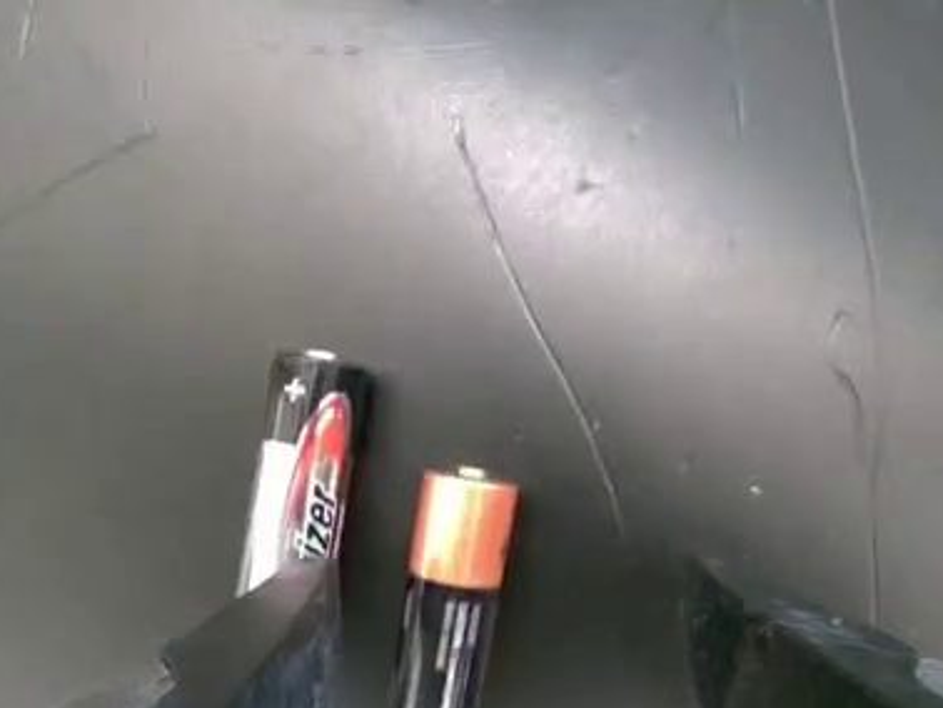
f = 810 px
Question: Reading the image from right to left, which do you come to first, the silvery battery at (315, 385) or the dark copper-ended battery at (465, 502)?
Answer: The dark copper-ended battery

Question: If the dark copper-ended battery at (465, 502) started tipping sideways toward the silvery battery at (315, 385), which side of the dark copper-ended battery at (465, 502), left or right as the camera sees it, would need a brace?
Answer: Left

